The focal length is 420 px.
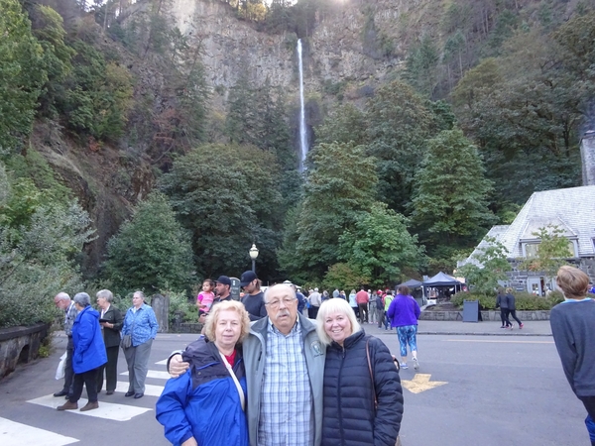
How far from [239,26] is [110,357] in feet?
270

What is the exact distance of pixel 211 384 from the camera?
101 inches

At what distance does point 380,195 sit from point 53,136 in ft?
85.8

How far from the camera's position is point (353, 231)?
31.9 meters

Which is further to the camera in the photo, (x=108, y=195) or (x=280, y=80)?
(x=280, y=80)

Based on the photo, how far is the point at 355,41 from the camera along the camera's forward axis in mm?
76562

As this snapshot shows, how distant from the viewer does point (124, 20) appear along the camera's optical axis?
216ft

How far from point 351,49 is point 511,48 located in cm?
3689

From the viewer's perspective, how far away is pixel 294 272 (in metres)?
35.2

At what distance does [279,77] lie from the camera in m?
76.4

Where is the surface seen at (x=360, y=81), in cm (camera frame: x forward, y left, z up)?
(7181, -1067, 2395)

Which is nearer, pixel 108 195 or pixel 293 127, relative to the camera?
pixel 108 195

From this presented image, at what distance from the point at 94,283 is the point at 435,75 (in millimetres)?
50724

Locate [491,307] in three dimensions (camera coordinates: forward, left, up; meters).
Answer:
(19.19, -8.78, -3.84)

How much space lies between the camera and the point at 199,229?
3659 centimetres

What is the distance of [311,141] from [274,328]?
59.5 meters

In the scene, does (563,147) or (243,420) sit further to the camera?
(563,147)

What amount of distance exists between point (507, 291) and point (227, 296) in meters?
14.5

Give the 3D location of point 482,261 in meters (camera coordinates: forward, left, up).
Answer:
(20.52, -8.96, -1.85)

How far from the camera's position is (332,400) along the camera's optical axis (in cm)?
259

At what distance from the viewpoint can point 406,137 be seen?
40219 millimetres

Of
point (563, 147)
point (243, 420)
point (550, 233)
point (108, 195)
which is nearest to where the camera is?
point (243, 420)

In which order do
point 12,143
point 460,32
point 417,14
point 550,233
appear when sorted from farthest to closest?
point 417,14, point 460,32, point 550,233, point 12,143
